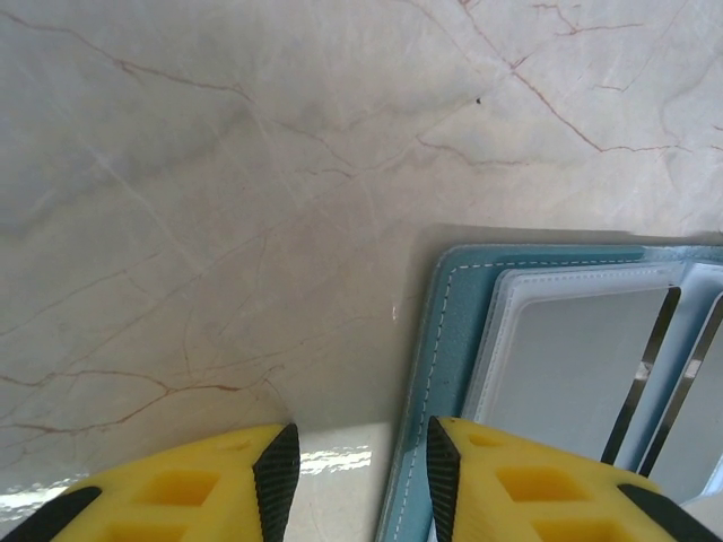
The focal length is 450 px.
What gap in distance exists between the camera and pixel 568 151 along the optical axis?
90 mm

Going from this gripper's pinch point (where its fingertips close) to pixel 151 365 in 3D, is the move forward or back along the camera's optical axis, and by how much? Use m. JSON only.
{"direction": "back", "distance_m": 0.020}

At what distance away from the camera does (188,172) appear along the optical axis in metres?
0.064

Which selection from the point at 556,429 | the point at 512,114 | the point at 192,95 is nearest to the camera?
the point at 192,95

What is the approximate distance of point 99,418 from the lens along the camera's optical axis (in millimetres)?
73

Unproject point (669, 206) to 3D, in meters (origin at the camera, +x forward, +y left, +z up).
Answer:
(0.109, -0.078, 0.016)

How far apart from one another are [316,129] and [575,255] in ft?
0.210

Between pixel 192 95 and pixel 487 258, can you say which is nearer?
pixel 192 95

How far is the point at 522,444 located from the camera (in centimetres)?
7.4

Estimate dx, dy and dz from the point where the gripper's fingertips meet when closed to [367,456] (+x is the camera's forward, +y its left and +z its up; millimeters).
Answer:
(8, -2, -7)

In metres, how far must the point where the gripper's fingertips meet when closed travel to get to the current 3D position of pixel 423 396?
0.016

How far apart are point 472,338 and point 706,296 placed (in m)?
0.078

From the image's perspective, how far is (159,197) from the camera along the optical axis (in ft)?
0.209

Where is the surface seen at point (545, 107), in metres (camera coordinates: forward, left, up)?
(0.084, -0.036, 0.031)

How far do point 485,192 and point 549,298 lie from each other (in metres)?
0.027

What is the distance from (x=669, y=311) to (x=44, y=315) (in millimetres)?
137

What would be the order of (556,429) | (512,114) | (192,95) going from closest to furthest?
1. (192,95)
2. (512,114)
3. (556,429)

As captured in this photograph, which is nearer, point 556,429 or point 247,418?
point 247,418

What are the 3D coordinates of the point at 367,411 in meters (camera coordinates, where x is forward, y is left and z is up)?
(0.095, -0.003, -0.030)

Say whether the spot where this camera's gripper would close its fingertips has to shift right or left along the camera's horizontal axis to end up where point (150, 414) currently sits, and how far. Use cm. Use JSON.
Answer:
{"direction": "left", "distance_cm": 3.6}

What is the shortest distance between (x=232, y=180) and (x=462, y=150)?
41 millimetres

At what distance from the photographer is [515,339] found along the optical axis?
9.3 centimetres

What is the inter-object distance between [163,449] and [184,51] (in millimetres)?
66

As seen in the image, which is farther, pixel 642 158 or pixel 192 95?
pixel 642 158

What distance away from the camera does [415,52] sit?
0.230ft

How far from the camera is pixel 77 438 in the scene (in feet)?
0.238

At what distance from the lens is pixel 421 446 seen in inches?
3.89
